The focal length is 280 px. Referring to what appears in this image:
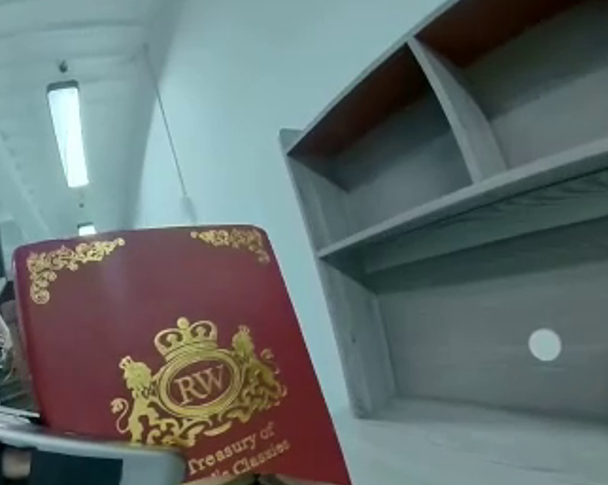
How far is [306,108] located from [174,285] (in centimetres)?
68.8

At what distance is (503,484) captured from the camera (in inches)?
8.83

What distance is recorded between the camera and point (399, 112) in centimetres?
51.2

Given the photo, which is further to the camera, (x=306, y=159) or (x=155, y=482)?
(x=306, y=159)

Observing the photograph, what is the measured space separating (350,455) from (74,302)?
1.473 feet

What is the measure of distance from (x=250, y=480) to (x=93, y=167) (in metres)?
3.07

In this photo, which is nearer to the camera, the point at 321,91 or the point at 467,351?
the point at 467,351

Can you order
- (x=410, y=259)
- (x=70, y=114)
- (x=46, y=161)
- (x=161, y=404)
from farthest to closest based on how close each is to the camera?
1. (x=46, y=161)
2. (x=70, y=114)
3. (x=410, y=259)
4. (x=161, y=404)

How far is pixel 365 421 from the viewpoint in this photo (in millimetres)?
478

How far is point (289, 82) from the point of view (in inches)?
30.23

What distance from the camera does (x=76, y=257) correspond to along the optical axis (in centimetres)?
13.9

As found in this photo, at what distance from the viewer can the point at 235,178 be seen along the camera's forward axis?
105.7 cm

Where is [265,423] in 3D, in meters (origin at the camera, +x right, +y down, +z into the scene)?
(-0.023, 0.111, 0.151)

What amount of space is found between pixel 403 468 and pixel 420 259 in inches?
13.70

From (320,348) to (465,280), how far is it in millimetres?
494

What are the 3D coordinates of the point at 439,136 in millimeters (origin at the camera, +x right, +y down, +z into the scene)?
(221, -181, 471)

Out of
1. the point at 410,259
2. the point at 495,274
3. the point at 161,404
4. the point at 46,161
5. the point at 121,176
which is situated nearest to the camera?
the point at 161,404

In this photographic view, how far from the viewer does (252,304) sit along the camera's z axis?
0.617 ft

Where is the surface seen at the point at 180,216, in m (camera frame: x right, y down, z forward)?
(-0.687, -0.173, 1.557)

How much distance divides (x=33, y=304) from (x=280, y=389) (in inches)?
6.29

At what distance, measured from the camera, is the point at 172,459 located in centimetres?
9.4

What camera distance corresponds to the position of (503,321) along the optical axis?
409mm

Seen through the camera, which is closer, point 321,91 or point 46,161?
point 321,91
